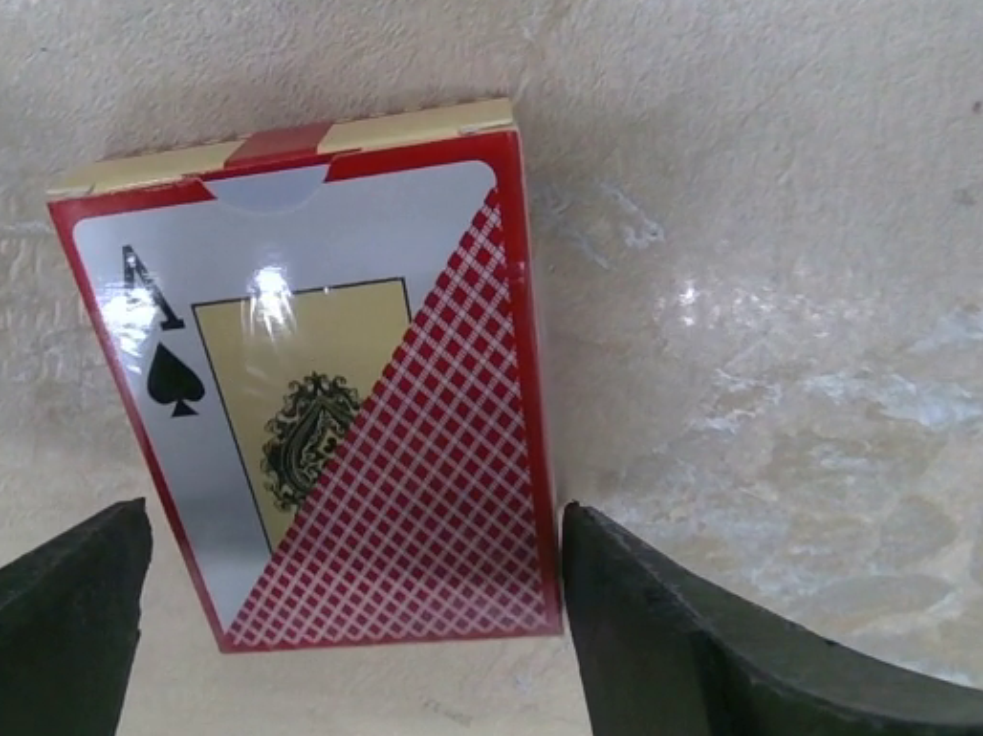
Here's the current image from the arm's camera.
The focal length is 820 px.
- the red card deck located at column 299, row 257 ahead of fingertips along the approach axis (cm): 0.7
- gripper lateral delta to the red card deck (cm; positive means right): -0.6
